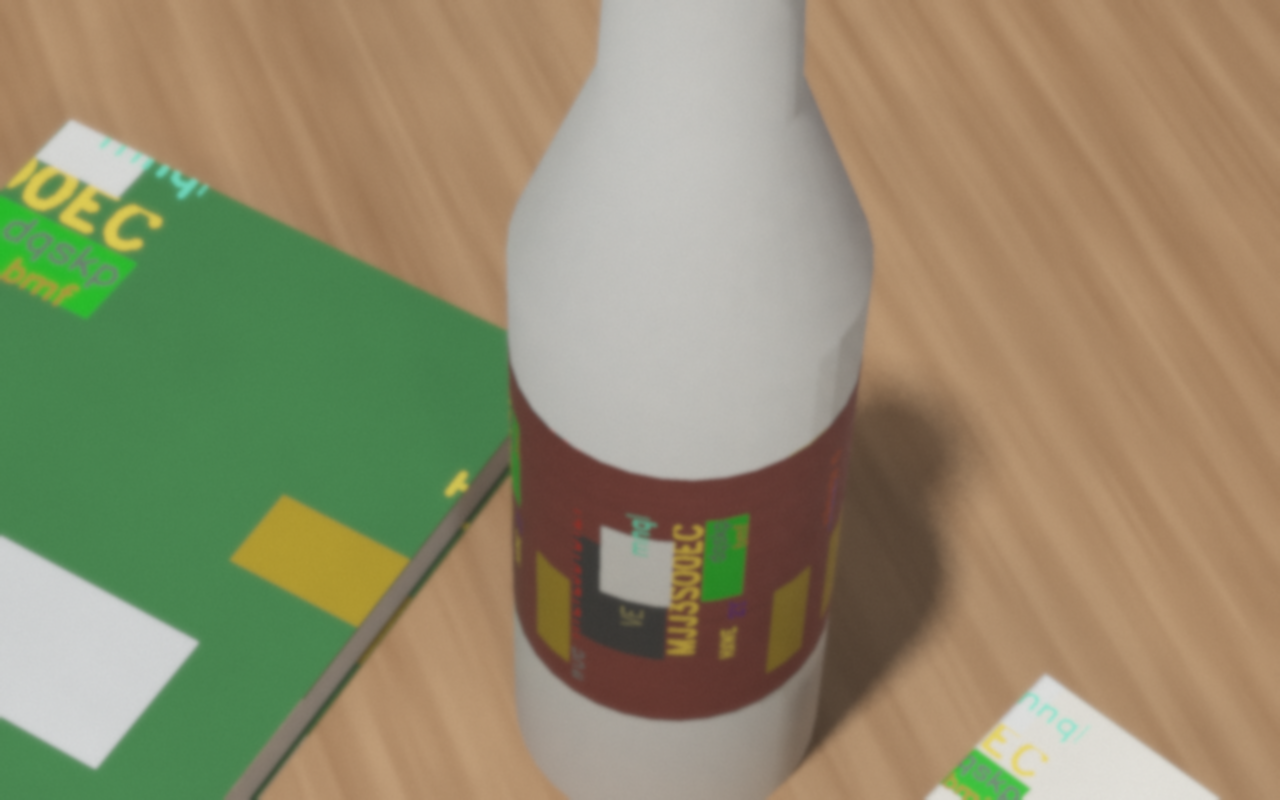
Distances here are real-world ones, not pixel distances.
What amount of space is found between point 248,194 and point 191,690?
14.1 centimetres

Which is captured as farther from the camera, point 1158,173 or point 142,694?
point 1158,173

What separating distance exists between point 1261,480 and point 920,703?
94 mm

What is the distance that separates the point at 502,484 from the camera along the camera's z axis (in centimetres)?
63.1

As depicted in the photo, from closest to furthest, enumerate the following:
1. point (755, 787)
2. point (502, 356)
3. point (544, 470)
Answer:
point (544, 470)
point (755, 787)
point (502, 356)

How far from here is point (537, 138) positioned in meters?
0.691

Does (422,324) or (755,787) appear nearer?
(755,787)

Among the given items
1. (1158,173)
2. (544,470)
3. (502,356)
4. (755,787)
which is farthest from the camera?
(1158,173)

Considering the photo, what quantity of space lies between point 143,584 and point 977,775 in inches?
6.98

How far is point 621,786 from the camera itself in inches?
22.50

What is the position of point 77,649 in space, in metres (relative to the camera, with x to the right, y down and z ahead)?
(-0.110, 0.049, 0.586)

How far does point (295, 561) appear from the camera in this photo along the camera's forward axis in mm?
600

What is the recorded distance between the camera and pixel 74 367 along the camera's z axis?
0.629 meters

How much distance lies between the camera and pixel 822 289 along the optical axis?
1.551 ft

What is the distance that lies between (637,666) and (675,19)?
0.148 m

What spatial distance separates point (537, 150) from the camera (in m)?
0.689

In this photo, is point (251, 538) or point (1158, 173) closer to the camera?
point (251, 538)

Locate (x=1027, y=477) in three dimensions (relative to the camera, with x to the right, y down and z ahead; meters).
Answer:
(0.082, 0.016, 0.635)

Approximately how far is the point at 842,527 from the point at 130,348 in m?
0.154

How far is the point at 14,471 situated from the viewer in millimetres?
612

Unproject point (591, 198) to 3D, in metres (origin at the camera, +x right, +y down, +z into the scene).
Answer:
(-0.007, -0.031, 0.462)

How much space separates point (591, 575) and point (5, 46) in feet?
0.847

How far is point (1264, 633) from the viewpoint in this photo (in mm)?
613
